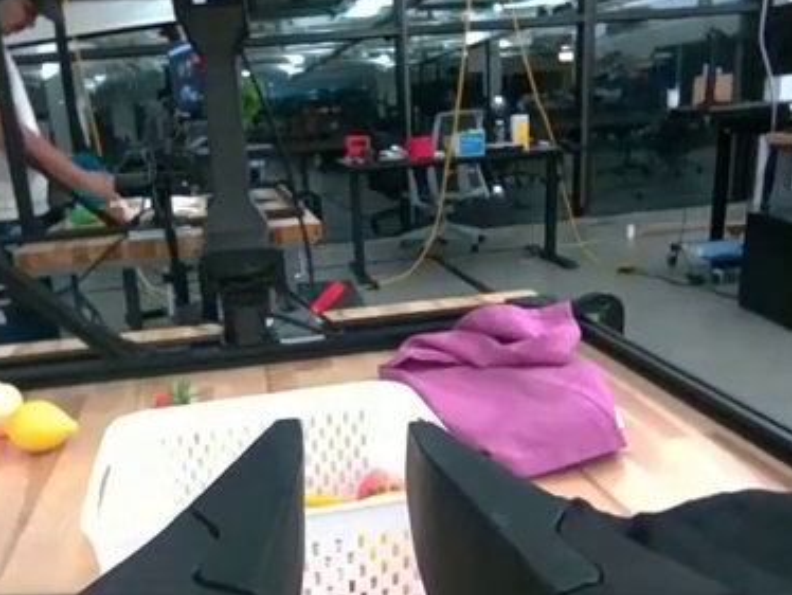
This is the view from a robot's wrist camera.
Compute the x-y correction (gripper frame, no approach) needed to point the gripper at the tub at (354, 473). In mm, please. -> 22 mm right and 200 mm down
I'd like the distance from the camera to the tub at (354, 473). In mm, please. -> 472 mm
